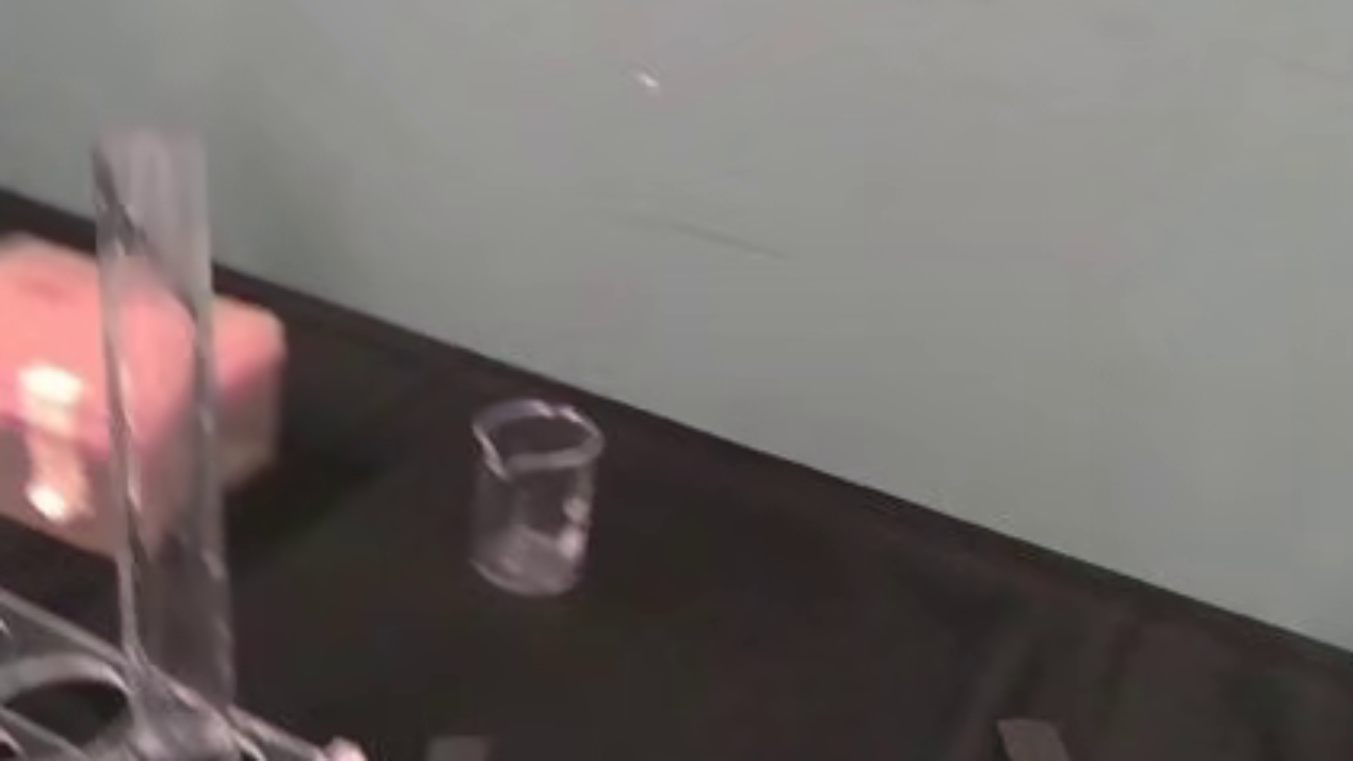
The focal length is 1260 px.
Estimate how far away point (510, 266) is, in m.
0.878
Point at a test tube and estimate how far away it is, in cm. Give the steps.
Position in the image: (158, 378)
Opposite edges: (115, 501), (217, 495)
Size in the image = sqrt((217 - 115)^2 + (501 - 495)^2) = 102 px
True size: about 1.7 cm
Distance = focal length * true size / size in the image = 1260 * 1.7 / 102 = 21.0 cm
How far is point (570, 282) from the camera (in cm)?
86.0
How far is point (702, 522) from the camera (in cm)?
45.6
